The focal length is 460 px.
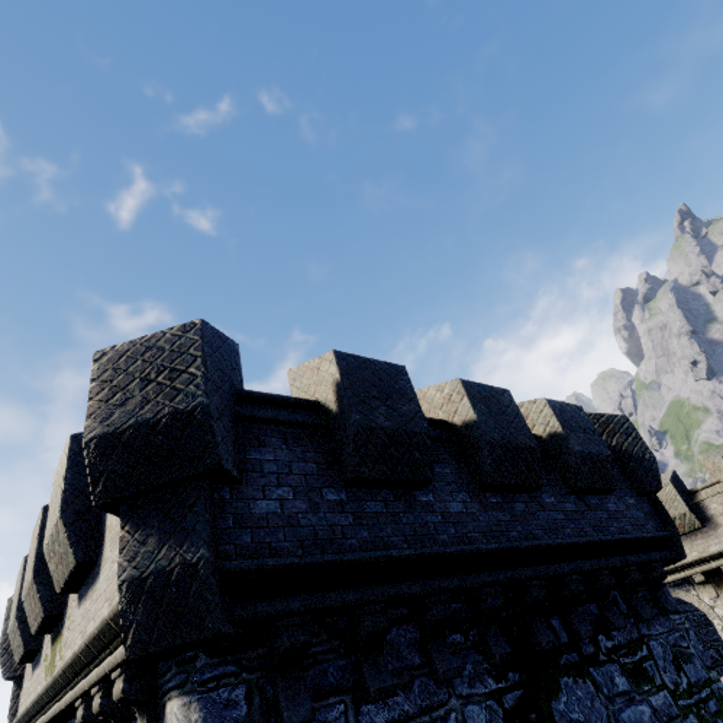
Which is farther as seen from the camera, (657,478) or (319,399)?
(657,478)

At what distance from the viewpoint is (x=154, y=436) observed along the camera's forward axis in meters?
4.54

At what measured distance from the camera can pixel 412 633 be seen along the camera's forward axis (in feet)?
18.1

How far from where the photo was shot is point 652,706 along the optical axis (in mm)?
7164

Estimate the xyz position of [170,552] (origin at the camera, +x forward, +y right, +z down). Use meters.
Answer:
(4.14, -1.75, 1.77)

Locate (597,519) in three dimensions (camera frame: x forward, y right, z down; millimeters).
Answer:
(8618, 4293, 2931)

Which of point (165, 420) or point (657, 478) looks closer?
point (165, 420)

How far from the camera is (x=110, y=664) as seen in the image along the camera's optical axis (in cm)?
456

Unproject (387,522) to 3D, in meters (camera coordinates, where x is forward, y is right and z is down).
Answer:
(5.70, 0.31, 2.01)

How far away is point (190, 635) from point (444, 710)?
312 cm

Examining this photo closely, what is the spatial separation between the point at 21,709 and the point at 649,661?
40.7ft

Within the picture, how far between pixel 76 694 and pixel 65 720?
2.82 metres

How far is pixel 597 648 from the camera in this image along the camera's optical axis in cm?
724

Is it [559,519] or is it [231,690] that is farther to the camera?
[559,519]

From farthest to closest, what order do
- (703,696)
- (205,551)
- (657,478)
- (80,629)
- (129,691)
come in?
(657,478) > (703,696) > (80,629) > (129,691) > (205,551)

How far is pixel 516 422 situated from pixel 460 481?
1.71m

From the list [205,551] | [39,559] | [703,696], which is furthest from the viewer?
[703,696]

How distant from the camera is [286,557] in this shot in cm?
462

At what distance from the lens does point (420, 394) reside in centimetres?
848

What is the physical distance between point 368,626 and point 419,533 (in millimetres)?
1362

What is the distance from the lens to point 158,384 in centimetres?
480

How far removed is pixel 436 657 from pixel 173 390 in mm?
4260

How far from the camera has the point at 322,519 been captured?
518 cm
